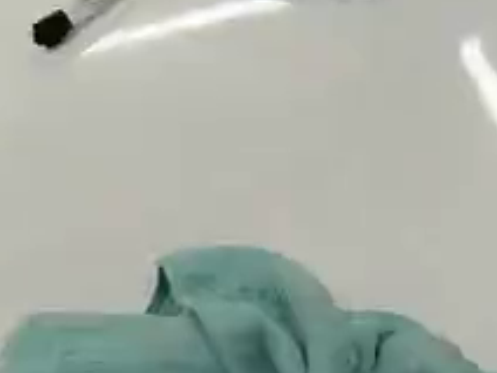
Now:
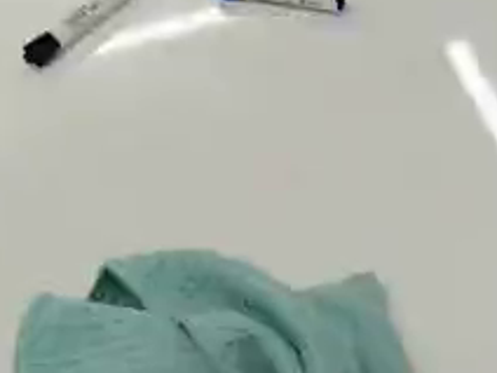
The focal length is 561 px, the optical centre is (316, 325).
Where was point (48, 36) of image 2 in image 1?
[59, 14]
